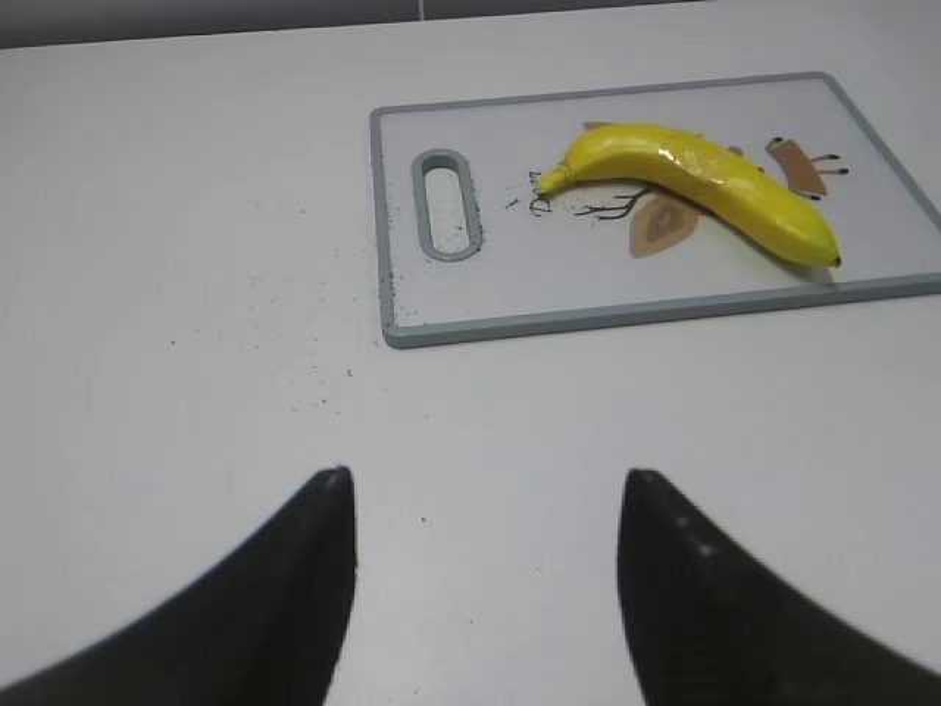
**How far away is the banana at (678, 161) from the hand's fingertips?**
38.6 cm.

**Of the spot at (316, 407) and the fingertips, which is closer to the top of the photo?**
The spot at (316, 407).

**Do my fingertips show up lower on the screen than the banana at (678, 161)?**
Yes.

